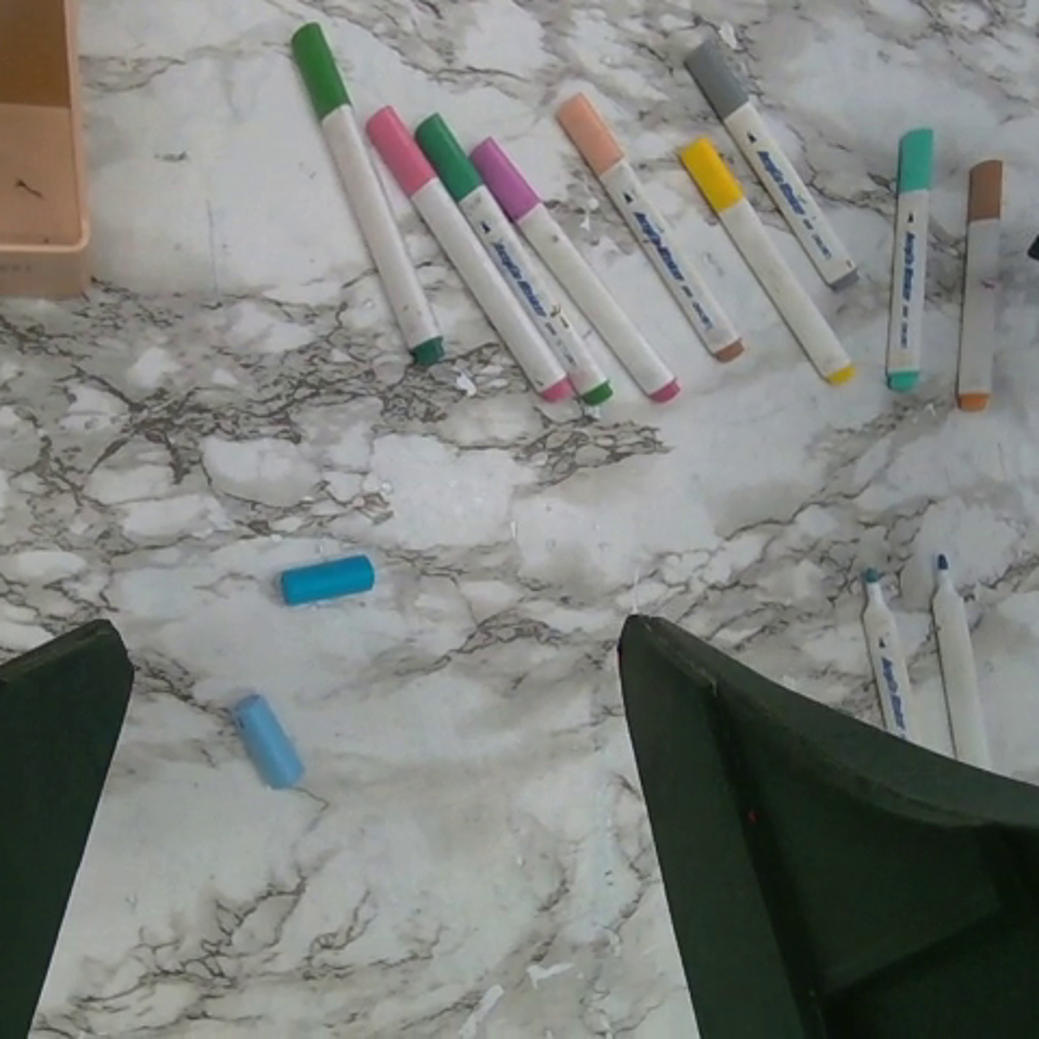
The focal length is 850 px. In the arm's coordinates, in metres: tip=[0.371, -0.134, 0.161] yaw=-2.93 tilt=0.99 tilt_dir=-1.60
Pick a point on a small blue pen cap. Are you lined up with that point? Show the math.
Small blue pen cap: pixel (271, 752)
Where the gripper would land if it went straight down: (240, 618)
Offset right in the picture ≈ 0.010 m
Offset up in the picture ≈ -0.043 m
Picture right, in the arm's axes = (cos(yaw), sin(yaw)) = (cos(-2.93), sin(-2.93)) = (-0.978, -0.210)
Picture up, in the arm's axes = (-sin(yaw), cos(yaw)) = (0.210, -0.978)
Move = offset right · picture right + offset up · picture up = 0.010 · (-0.978, -0.210) + (-0.043) · (0.210, -0.978) = (-0.019, 0.040) m
New position = tip + move = (0.371, -0.134) + (-0.019, 0.040) = (0.352, -0.094) m
Length of the move = √((-0.019)² + 0.040²) = 0.044 m
Lined up (within 0.02 m)? 0.044 ≥ 0.02, so no
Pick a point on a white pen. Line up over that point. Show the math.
White pen: pixel (700, 156)
Where the gripper would land if it went straight down: (240, 618)
Offset right in the picture ≈ 0.184 m
Offset up in the picture ≈ 0.187 m
Picture right, in the arm's axes = (cos(yaw), sin(yaw)) = (cos(-2.93), sin(-2.93)) = (-0.978, -0.210)
Picture up, in the arm's axes = (-sin(yaw), cos(yaw)) = (0.210, -0.978)
Move = offset right · picture right + offset up · picture up = 0.184 · (-0.978, -0.210) + 0.187 · (0.210, -0.978) = (-0.141, -0.222) m
New position = tip + move = (0.371, -0.134) + (-0.141, -0.222) = (0.230, -0.356) m
Length of the move = √((-0.141)² + (-0.222)²) = 0.263 m
Already lined up (within 0.02 m)? 0.263 ≥ 0.02, so no
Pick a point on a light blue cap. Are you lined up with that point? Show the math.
Light blue cap: pixel (916, 146)
Where the gripper would land if it went straight down: (240, 618)
Offset right in the picture ≈ 0.307 m
Offset up in the picture ≈ 0.214 m
Picture right, in the arm's axes = (cos(yaw), sin(yaw)) = (cos(-2.93), sin(-2.93)) = (-0.978, -0.210)
Picture up, in the arm's axes = (-sin(yaw), cos(yaw)) = (0.210, -0.978)
Move = offset right · picture right + offset up · picture up = 0.307 · (-0.978, -0.210) + 0.214 · (0.210, -0.978) = (-0.255, -0.274) m
New position = tip + move = (0.371, -0.134) + (-0.255, -0.274) = (0.116, -0.408) m
Length of the move = √((-0.255)² + (-0.274)²) = 0.374 m
Lined up (within 0.02 m)? 0.374 ≥ 0.02, so no
